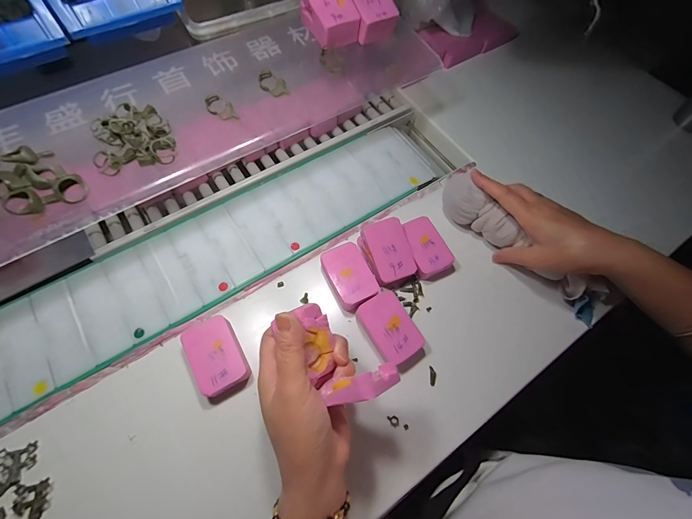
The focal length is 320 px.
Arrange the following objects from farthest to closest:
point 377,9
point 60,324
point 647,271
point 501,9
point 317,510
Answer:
point 501,9
point 377,9
point 60,324
point 647,271
point 317,510

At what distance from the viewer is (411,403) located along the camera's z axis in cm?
33.0

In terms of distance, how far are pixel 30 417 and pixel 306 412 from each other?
11.43 inches

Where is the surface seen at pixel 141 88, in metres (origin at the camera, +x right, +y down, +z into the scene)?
(-0.229, -0.192, 0.356)

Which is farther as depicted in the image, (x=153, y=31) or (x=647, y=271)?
(x=153, y=31)

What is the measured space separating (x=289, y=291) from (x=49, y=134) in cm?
29.1

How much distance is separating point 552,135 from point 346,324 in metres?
0.872

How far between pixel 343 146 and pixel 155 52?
37.0 cm

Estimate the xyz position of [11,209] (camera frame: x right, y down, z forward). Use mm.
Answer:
(-290, -43, 276)

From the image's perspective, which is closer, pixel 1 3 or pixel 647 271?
pixel 647 271

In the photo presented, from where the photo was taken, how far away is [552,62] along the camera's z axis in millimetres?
773

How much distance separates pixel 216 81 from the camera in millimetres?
377

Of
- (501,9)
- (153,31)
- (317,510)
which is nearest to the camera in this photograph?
(317,510)

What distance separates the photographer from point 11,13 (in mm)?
359

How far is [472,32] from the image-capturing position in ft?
1.885

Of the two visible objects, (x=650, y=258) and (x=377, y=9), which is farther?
(x=377, y=9)

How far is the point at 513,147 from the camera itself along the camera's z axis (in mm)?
1011

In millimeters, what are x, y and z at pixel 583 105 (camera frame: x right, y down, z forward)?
(567, -368, 760)

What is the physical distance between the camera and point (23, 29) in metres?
0.316

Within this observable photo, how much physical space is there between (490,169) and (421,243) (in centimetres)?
90.4

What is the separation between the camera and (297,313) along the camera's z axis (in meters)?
0.265

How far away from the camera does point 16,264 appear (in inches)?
14.80

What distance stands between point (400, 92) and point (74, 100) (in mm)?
441
